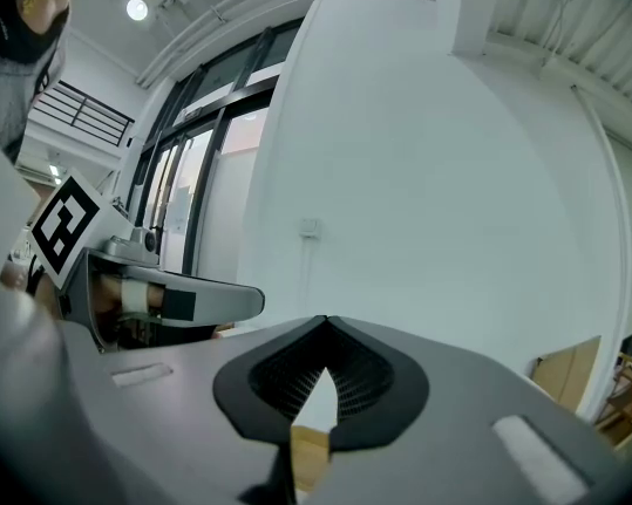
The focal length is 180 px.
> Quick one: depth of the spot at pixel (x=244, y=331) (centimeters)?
75.6 centimeters
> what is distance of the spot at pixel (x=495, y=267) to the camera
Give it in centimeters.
47.5 centimeters
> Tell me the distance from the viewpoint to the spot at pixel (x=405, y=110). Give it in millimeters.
595 millimeters
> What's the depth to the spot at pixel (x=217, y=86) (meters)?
1.688 meters
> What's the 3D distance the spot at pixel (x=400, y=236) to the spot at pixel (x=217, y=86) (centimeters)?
300.5 centimeters
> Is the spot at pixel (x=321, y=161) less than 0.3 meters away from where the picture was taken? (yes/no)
no
